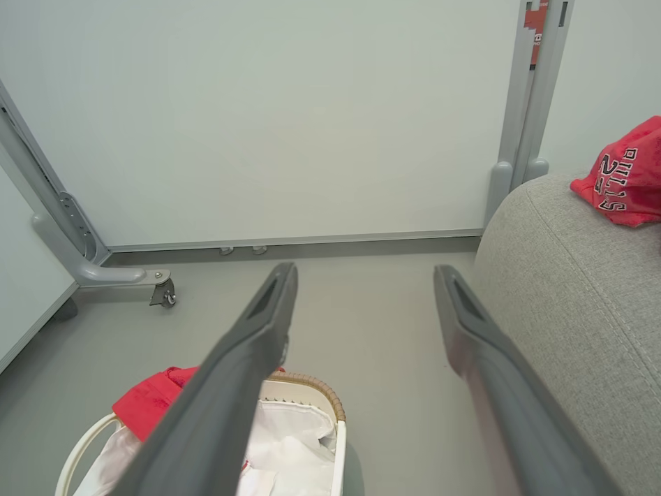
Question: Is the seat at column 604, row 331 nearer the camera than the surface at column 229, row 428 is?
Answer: No.

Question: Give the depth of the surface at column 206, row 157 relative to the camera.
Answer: The camera is separated from the surface at column 206, row 157 by 784 mm.

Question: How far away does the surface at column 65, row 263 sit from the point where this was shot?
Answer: In camera coordinates, the surface at column 65, row 263 has a depth of 825 mm.

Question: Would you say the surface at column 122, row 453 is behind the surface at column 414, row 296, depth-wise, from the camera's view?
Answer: No.

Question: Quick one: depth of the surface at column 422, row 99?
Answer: The surface at column 422, row 99 sits 654 mm from the camera.

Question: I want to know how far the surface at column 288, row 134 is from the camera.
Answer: The distance between the camera and the surface at column 288, row 134 comes out to 731 mm.

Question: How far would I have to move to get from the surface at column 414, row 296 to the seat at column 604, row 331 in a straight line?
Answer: The distance from the surface at column 414, row 296 to the seat at column 604, row 331 is 529 mm.

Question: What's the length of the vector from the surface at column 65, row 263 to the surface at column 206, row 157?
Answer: The distance of the surface at column 65, row 263 from the surface at column 206, row 157 is about 422 mm.

